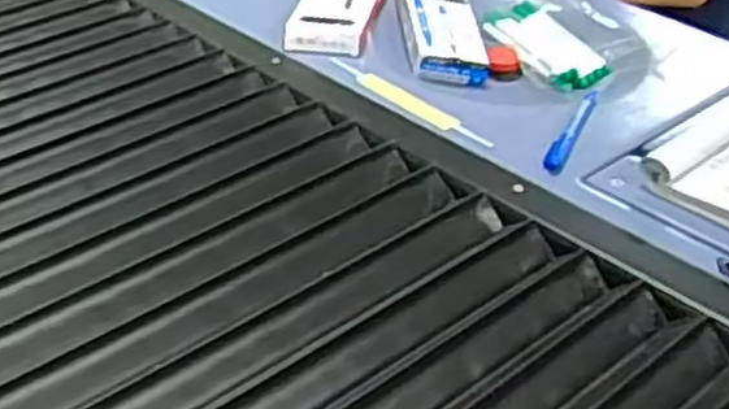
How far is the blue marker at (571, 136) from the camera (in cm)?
78.9
